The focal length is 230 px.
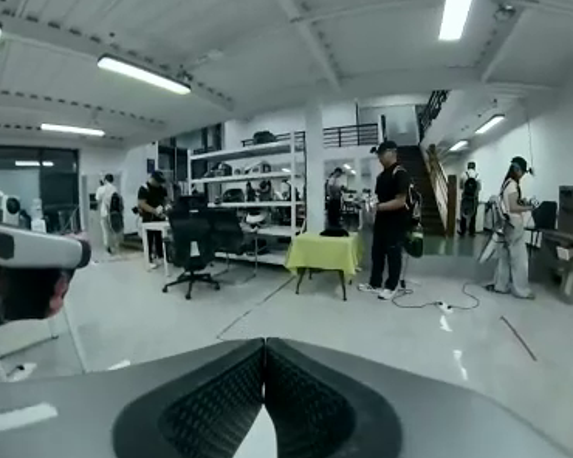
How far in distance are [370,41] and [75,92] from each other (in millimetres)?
4264

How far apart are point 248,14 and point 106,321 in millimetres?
3379

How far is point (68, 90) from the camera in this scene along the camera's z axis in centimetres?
240.8

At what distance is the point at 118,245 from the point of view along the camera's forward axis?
483.7 cm

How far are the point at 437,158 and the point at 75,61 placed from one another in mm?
7116

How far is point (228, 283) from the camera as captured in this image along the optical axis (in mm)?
3008

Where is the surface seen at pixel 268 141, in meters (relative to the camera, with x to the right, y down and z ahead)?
(-0.262, -1.337, 3.446)

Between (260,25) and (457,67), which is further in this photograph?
(457,67)

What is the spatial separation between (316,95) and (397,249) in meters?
2.59

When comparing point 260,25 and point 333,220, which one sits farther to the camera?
point 333,220

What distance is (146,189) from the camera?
3.50 metres

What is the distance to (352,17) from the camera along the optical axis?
6.243ft

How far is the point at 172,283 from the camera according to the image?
267.3 cm

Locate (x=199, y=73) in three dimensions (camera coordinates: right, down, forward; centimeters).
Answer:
(-121.7, -223.3, 285.0)

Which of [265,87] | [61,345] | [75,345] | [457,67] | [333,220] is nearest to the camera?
[75,345]

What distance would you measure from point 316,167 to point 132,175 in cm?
440.7

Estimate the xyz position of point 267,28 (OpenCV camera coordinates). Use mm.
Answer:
(-172, -2154, 2061)

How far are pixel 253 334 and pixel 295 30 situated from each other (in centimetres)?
311.3

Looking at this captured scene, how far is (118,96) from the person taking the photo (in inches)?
118.46

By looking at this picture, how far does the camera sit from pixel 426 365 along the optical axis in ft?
4.52

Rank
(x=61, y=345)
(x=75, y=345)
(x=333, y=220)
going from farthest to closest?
(x=333, y=220) > (x=61, y=345) > (x=75, y=345)

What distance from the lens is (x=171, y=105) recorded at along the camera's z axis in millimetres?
3710

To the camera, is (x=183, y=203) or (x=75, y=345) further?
(x=183, y=203)
